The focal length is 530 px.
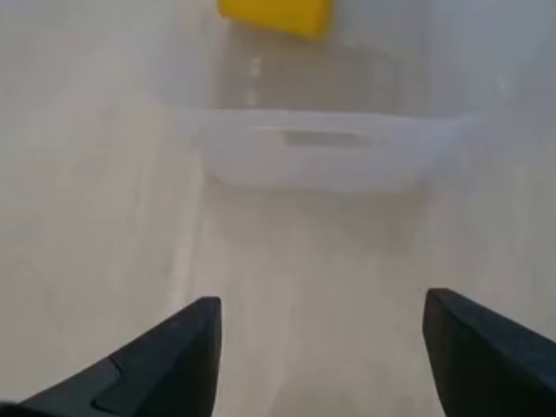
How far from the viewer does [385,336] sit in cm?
24.3

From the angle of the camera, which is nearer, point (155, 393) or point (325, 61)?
point (155, 393)

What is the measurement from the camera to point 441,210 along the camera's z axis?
0.27 m

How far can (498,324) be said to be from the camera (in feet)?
0.29

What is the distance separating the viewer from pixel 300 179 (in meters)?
0.26

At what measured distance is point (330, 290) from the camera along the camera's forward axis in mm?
253

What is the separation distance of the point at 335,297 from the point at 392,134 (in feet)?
0.28

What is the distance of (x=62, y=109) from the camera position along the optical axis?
0.30m

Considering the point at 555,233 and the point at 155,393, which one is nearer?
the point at 155,393

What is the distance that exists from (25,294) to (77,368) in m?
0.05

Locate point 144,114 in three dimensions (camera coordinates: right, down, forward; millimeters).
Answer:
(-76, -53, 297)

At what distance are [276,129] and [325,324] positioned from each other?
9.7 cm

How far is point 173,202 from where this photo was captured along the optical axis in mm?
275

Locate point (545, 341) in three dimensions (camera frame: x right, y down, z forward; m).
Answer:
(0.041, 0.020, 0.082)

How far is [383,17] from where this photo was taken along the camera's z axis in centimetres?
31.3

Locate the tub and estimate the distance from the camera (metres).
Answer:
(310,139), 0.215 metres

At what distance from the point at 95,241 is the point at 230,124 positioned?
4.32 inches

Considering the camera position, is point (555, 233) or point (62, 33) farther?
point (62, 33)
